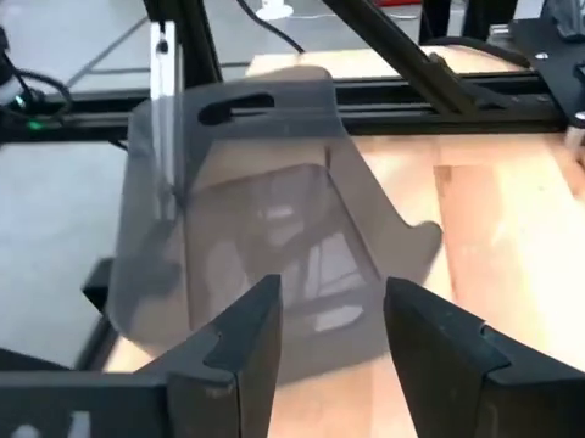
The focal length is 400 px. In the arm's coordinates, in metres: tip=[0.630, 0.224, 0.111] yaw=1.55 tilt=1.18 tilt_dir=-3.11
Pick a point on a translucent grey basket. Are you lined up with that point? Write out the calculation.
Translucent grey basket: pixel (243, 208)
Spot straight below the gripper: (351, 432)
Offset right in the image ≈ -0.068 m
Offset up in the image ≈ 0.157 m
Image right, in the arm's axes = (cos(yaw), sin(yaw)) = (cos(1.55), sin(1.55)) = (0.021, 1.000)
Image up, in the arm's axes = (-sin(yaw), cos(yaw)) = (-1.000, 0.021)
Move = offset right · image right + offset up · image up = -0.068 · (0.021, 1.000) + 0.157 · (-1.000, 0.021) = (-0.158, -0.065) m
New position = tip + move = (0.630, 0.224) + (-0.158, -0.065) = (0.472, 0.159) m
Length of the move = √((-0.158)² + (-0.065)²) = 0.171 m
Lined up (within 0.02 m)? 0.171 ≥ 0.02, so no
